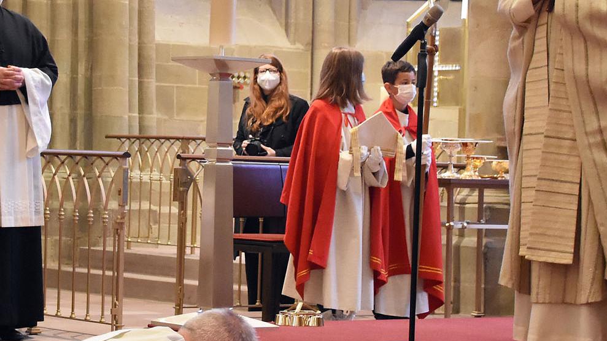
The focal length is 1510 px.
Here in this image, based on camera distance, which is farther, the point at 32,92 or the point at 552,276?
the point at 32,92

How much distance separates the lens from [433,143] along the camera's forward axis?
28.4 feet

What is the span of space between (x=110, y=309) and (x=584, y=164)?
5916 mm

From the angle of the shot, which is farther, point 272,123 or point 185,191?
point 272,123

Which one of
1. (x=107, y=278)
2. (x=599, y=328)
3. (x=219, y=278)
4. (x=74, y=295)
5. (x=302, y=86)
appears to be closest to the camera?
(x=599, y=328)

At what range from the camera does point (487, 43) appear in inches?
377

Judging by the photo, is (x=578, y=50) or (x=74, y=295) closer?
(x=578, y=50)

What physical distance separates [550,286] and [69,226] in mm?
9838

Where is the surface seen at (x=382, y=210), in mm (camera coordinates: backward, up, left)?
(-8643, -229, -447)

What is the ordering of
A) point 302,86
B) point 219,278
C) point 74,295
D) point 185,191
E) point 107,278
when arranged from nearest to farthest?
point 219,278, point 185,191, point 74,295, point 107,278, point 302,86

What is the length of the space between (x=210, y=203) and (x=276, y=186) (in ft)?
7.50

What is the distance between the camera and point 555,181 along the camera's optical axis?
518cm

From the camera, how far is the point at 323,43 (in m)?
16.8

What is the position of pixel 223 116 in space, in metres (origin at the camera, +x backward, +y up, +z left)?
(-6.90, 0.25, 0.37)

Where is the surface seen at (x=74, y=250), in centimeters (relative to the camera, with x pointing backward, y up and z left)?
(-938, -50, 143)

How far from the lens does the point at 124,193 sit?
9.19 metres

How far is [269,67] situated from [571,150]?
5081mm

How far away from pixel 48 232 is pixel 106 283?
90.0 inches

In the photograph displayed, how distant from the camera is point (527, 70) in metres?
5.42

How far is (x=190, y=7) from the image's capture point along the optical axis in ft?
53.9

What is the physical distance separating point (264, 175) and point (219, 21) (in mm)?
2631

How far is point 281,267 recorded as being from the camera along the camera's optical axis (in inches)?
371

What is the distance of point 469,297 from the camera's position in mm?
9562
